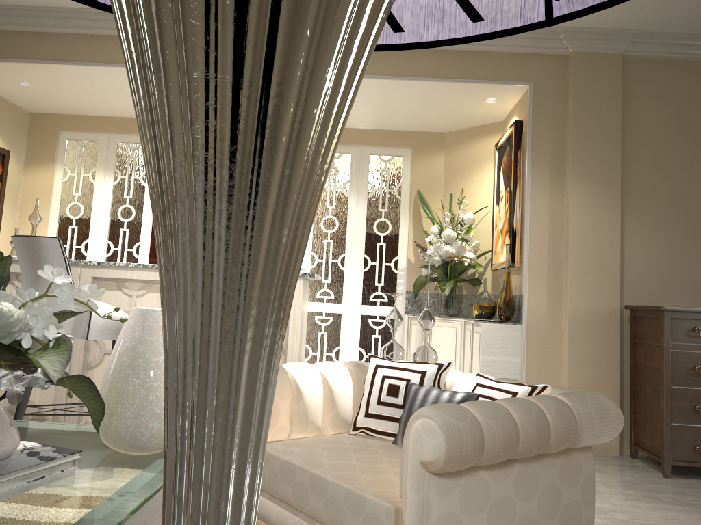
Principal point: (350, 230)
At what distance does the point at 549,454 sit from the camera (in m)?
1.43

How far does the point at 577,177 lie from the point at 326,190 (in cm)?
190

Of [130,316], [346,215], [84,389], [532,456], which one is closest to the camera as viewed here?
[532,456]

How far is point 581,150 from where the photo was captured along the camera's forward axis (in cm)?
345

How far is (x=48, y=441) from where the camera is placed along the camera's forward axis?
6.54 meters

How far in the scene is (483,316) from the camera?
3.53 meters

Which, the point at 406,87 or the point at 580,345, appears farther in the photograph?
the point at 406,87

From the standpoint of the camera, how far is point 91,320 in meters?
2.45

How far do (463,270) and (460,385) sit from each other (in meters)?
2.38

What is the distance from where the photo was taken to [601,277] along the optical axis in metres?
3.37

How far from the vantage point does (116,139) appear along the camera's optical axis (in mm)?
4729

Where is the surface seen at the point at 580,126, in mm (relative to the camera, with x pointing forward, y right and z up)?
(3467, 1317, 595)

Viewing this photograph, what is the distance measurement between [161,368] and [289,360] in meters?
1.42

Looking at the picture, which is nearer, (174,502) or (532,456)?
(174,502)

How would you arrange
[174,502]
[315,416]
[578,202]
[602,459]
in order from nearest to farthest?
[174,502], [315,416], [602,459], [578,202]

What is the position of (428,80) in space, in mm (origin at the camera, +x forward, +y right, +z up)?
(3584, 463, 887)

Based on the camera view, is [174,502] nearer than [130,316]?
Yes

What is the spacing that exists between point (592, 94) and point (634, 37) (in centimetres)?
44

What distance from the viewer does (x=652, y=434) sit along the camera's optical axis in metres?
3.03

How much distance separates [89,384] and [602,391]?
2755 millimetres

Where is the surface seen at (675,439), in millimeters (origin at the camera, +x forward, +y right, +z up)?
(2890, 1549, -999)

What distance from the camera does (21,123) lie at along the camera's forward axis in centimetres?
466

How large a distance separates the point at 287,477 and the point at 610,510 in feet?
4.91
